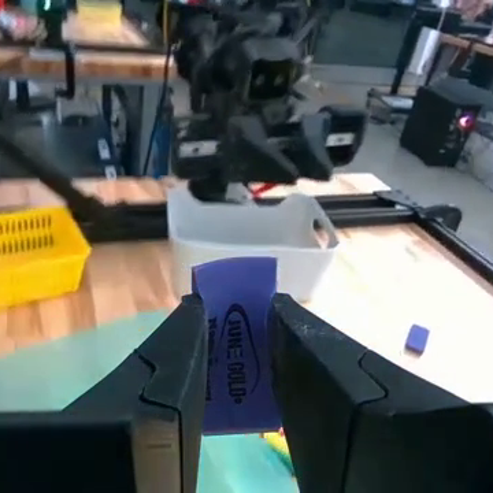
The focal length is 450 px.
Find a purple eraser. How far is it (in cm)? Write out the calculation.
Pixel: (233, 281)
Edges: (233, 259), (238, 432)
Apparent span = √((238 - 233)² + (432 - 259)²) = 173 px
Physical span ≈ 3.9 cm
Depth = focal length · physical span / apparent span = 450 · 3.9 / 173 = 10.1 cm
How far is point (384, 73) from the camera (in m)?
5.105
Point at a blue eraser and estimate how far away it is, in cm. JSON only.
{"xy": [418, 334], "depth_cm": 51.1}
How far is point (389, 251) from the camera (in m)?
0.657
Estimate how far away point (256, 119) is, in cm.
40.4
